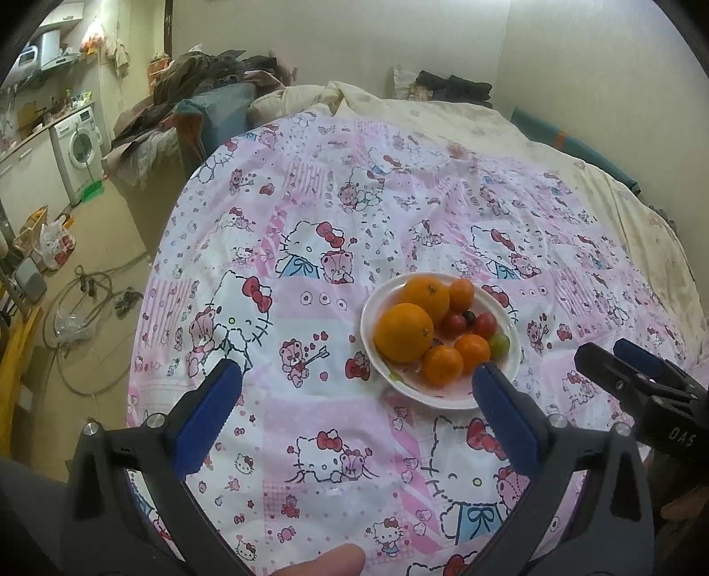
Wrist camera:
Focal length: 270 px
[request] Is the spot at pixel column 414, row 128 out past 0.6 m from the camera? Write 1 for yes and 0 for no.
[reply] 1
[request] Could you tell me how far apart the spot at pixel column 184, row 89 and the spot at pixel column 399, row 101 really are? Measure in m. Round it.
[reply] Roughly 1.03 m in a straight line.
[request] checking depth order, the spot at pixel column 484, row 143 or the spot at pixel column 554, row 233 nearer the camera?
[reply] The spot at pixel column 554, row 233 is closer to the camera.
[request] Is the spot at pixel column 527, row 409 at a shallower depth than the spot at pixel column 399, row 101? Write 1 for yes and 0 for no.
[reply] 1
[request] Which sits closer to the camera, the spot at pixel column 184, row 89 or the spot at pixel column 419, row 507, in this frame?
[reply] Pretty sure it's the spot at pixel column 419, row 507.
